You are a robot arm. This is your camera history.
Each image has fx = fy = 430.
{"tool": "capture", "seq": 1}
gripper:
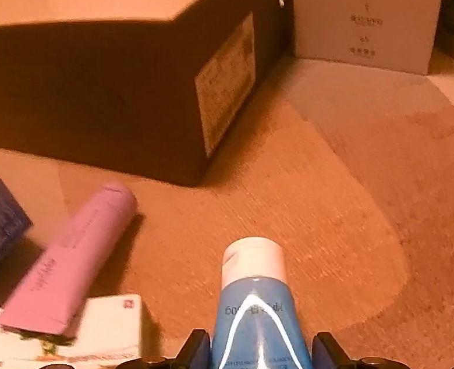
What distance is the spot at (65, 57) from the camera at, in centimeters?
24.7 centimetres
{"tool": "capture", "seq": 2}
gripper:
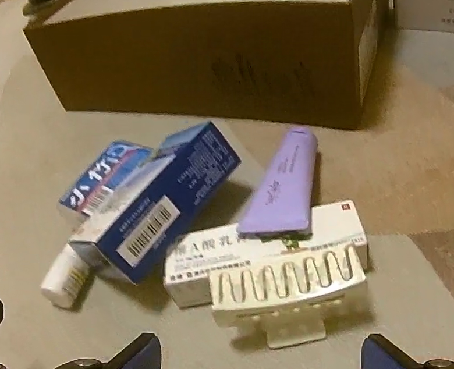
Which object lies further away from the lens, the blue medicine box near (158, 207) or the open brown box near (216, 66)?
the open brown box
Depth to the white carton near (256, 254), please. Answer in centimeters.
25.6 centimetres
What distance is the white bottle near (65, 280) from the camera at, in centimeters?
28.6 centimetres
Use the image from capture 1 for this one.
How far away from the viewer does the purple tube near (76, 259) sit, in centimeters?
20.8 centimetres
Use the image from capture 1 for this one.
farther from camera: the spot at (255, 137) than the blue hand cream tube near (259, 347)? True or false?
true
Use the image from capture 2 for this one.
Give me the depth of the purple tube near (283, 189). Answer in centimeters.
27.6 centimetres
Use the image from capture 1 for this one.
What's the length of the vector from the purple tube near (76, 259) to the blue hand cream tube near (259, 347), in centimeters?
12.2 centimetres
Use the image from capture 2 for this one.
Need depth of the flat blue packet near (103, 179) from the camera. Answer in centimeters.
33.5 centimetres
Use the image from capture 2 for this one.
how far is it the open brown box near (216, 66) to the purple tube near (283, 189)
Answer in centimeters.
13.9 centimetres
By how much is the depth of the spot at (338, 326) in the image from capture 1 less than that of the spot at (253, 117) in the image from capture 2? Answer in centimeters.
18.2 centimetres
